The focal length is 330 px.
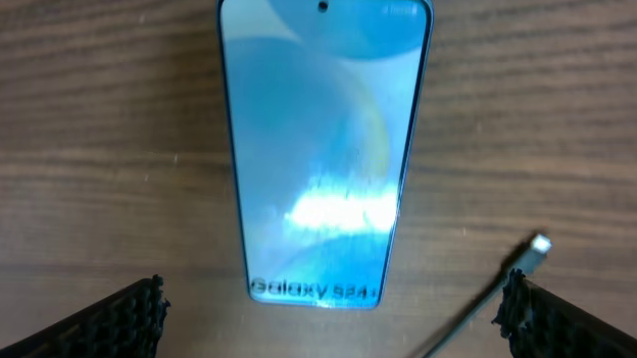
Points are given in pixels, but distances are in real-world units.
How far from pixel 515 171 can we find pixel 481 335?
12.0 centimetres

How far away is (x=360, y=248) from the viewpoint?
0.544 ft

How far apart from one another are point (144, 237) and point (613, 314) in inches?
10.88

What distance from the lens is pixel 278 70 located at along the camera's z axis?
0.408 feet

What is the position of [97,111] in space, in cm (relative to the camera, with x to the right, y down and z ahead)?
(-9.6, -2.9, 14.5)

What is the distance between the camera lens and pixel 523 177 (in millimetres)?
151

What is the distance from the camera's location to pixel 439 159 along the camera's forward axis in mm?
149

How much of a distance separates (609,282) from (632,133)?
0.307 feet

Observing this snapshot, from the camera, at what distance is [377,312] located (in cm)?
20.2

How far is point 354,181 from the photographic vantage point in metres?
0.147

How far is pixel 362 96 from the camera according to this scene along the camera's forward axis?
12.7 centimetres

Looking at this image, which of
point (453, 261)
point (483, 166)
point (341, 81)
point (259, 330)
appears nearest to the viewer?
point (341, 81)

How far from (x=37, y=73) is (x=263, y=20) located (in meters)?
0.100

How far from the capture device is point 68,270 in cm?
19.5

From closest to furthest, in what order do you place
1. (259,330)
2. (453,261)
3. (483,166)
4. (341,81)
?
(341,81) < (483,166) < (453,261) < (259,330)

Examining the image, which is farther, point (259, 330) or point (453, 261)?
point (259, 330)

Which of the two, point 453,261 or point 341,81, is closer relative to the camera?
point 341,81

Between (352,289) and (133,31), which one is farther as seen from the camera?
(352,289)

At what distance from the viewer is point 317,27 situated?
11.6 centimetres

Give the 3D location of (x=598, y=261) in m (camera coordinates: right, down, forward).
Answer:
(0.151, 0.045, 0.175)

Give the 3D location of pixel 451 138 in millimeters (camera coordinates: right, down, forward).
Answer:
(58, -18, 143)

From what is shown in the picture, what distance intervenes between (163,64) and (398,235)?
13.3cm
